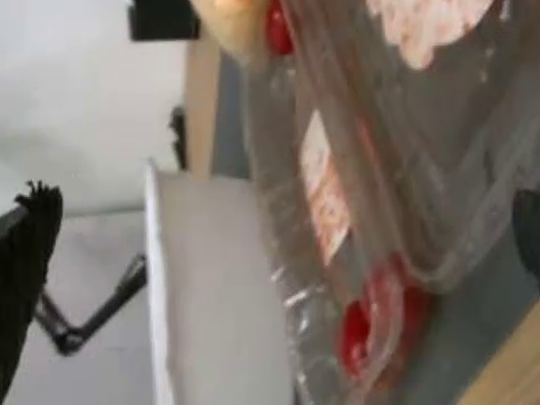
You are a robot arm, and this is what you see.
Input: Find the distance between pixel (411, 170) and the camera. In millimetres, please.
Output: 215 mm.
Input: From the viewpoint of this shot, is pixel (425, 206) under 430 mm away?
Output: Yes.
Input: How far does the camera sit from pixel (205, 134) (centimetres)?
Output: 74.4 cm.
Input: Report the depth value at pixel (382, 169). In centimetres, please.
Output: 22.5 cm.
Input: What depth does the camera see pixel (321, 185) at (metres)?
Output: 0.294 m.
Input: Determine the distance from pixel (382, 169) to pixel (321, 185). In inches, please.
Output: 2.8 in.
